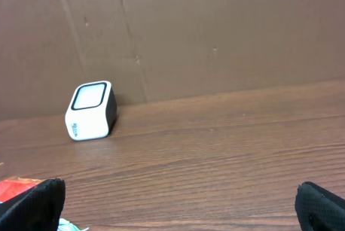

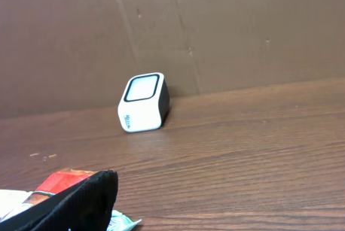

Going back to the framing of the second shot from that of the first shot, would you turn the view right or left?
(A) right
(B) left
B
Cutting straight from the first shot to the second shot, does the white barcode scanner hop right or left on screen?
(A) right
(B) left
A
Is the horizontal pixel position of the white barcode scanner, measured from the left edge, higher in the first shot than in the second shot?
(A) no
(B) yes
A
